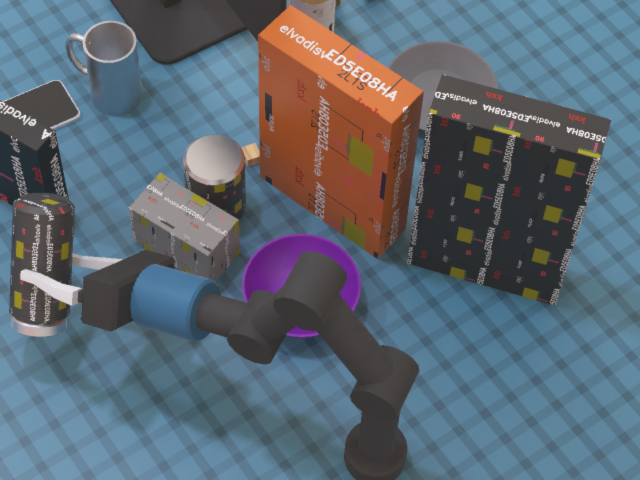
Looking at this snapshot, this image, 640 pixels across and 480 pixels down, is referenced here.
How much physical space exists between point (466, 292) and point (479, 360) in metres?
0.094

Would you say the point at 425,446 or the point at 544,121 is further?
the point at 425,446

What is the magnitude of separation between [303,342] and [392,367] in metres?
0.280

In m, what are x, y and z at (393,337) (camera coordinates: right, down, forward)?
(0.088, 0.117, 1.911)

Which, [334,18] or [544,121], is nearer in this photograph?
[544,121]

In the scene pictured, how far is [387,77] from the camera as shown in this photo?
1.756 m

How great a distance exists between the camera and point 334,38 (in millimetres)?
1783

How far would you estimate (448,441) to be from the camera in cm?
184.1

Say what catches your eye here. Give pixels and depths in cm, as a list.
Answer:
- block (251, 154): 202.7 cm
- jar (42, 256): 176.9 cm

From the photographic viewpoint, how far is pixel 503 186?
1.766m

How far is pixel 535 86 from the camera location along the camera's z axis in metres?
2.114

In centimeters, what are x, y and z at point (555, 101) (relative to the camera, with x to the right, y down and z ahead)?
(31.0, -18.3, 210.2)

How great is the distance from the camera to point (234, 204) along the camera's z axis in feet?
6.382

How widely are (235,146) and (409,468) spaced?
43.6 centimetres

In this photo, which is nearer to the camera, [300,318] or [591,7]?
[300,318]

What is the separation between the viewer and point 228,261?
1.946 meters

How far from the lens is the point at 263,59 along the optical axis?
1814 mm

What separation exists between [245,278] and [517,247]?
324mm
